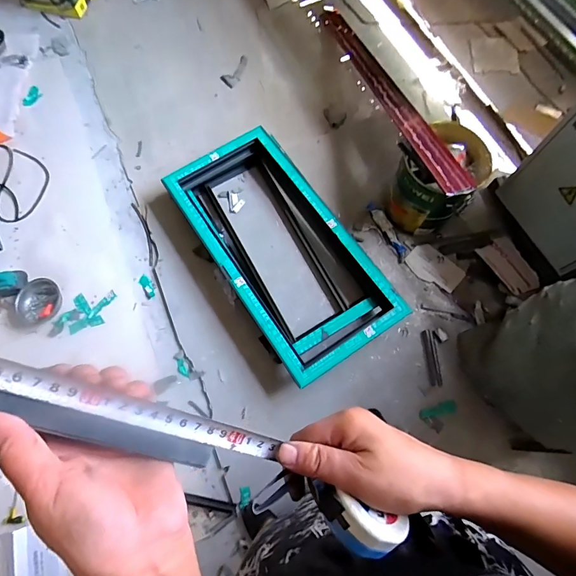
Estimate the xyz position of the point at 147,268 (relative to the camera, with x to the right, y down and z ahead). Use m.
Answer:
(-0.583, -0.079, 1.542)

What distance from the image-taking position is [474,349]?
1.381m

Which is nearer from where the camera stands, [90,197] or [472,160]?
[472,160]

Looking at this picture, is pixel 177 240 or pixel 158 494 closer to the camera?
pixel 158 494

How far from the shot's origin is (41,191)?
166.6 centimetres

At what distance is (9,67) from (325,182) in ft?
5.682

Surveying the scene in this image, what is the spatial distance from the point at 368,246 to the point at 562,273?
0.706 meters

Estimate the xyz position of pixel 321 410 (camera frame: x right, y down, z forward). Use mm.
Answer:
(125, 465, 1418)

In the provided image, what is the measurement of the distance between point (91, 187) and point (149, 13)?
3.736ft

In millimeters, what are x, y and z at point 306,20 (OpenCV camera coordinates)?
(100, -1451, 2050)

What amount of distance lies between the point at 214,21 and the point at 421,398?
2.162m

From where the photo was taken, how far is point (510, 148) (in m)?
1.779

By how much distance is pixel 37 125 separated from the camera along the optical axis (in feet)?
5.812

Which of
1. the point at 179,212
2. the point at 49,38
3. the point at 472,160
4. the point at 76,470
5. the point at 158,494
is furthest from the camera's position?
the point at 49,38

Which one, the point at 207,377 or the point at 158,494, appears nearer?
the point at 158,494

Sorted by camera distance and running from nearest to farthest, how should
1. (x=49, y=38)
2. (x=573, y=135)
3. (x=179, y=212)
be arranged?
(x=573, y=135) → (x=179, y=212) → (x=49, y=38)

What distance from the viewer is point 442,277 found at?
1.564 metres

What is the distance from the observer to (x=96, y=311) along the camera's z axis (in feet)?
4.853

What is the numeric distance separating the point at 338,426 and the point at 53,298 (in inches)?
60.62

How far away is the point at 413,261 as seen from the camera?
1588 millimetres

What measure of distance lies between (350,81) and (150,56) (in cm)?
105.5

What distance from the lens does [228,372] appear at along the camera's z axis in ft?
4.686

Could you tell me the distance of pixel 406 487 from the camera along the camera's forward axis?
24.9 centimetres
